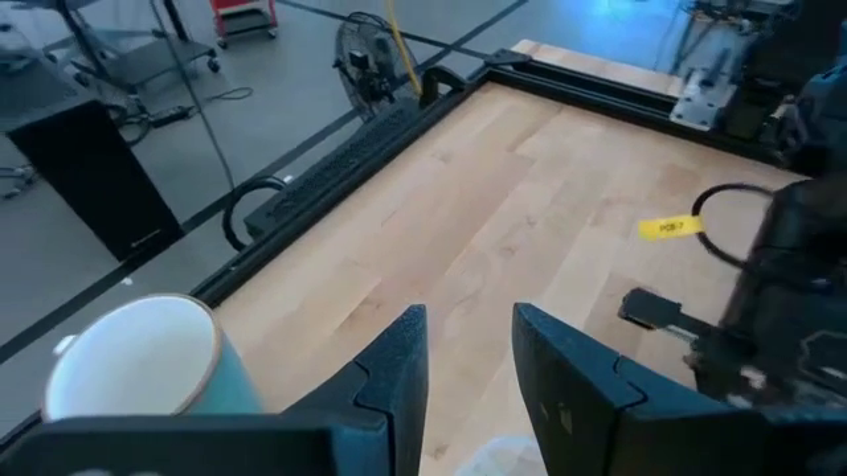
Prompt: Sideways and up-down adjustment to point the claw at the white lid at [134, 364]?
Response: Left 0.183 m and down 0.097 m

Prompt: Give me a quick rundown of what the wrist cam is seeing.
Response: The camera looks over a light wood tabletop with a black frame along its edge, with two dark gripper fingers at the bottom. A teal, cup-like object with a white top is at the lower left, and dark equipment with a yellow-tagged cable is on the right. Beyond the table is a grey floor with a fan, some cables and a red cart.

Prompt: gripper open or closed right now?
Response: Open, with a gap between the fingers.

Prompt: gripper pushed 0.064 m where it points... still short of the white lid at [134, 364]? Return a boolean.
Response: True

